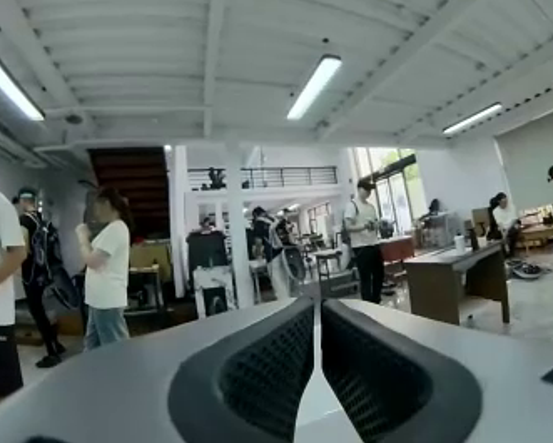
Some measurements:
Q: Which sits in front relative to the camera, the surface at (102,149) or the surface at (191,44)?
A: the surface at (191,44)
Q: Kindly provide the distance between the surface at (191,44) and the surface at (528,102). Report lengths in metres. No need to be exact.
A: roughly 5.7 meters
Q: What distance is the surface at (121,44) from the camera at? Report lengths in metres. No need to be exact.
A: roughly 1.7 meters
Q: So how far away from us is the surface at (132,305) in this picture? Report lengths in metres. No need to be exact.
A: roughly 3.2 meters
Q: what is distance of the surface at (528,102) to the camera
Report lengths in metres. No need to be exact.
A: roughly 3.0 meters
